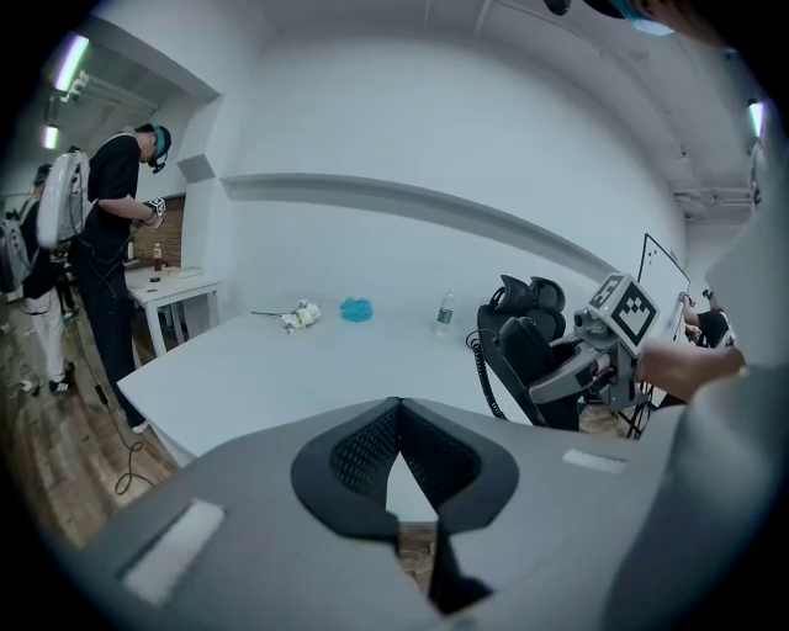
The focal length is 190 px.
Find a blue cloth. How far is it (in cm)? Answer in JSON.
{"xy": [351, 309], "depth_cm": 86.8}
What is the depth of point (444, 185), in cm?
91.3
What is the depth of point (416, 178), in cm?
90.1
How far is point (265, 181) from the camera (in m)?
0.975
